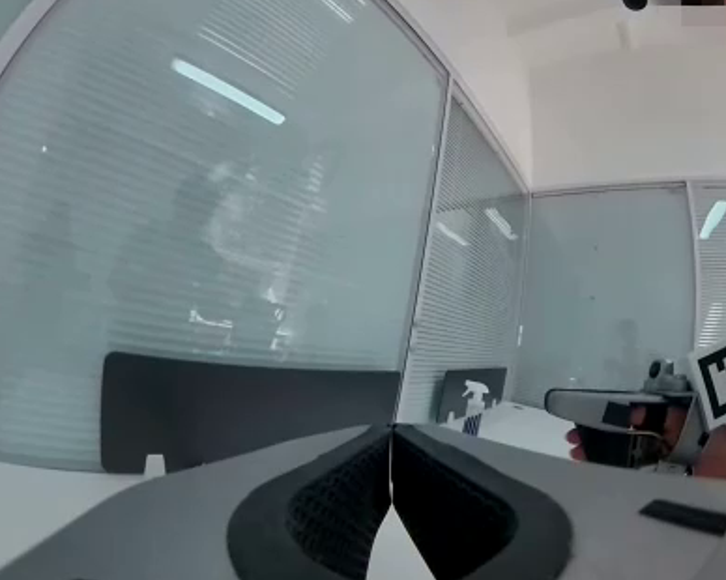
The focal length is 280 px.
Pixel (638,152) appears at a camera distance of 1355 millimeters.
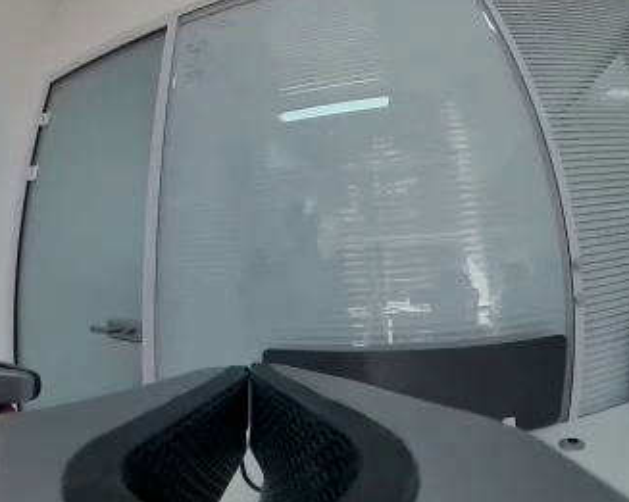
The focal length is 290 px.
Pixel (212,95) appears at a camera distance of 923 millimeters.
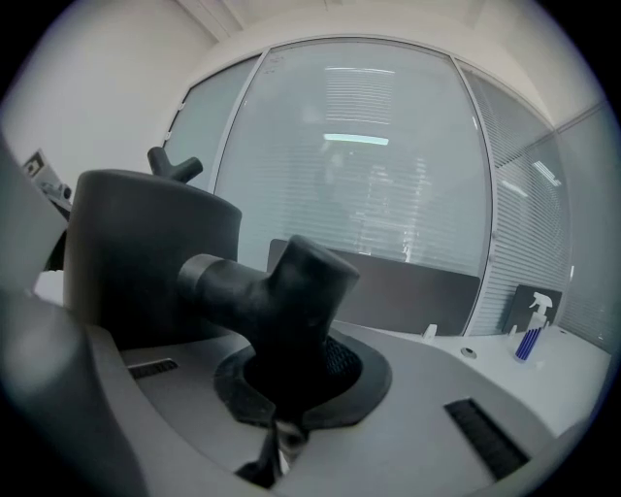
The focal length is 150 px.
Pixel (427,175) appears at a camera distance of 419 millimeters.
